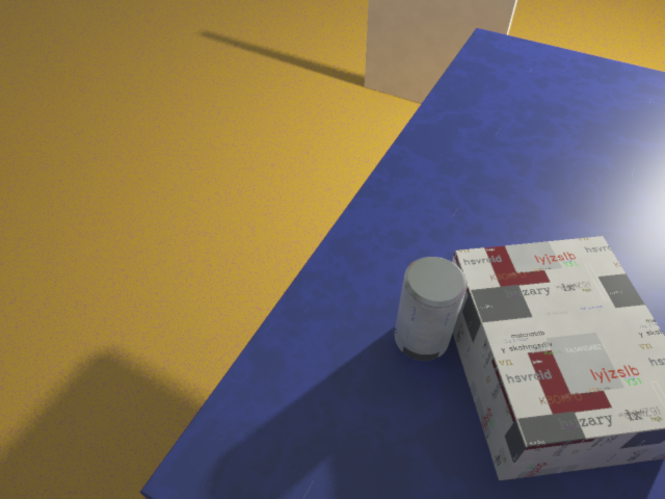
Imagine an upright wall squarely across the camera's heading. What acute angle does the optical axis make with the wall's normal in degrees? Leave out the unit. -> 50
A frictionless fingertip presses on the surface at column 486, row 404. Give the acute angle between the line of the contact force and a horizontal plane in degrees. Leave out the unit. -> 0
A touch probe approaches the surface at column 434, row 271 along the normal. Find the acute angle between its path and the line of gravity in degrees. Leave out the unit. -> 0
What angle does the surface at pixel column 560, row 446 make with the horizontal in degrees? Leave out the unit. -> 89
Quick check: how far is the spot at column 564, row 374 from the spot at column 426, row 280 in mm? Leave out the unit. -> 159
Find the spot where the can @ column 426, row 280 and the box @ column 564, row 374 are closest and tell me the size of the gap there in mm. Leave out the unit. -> 7
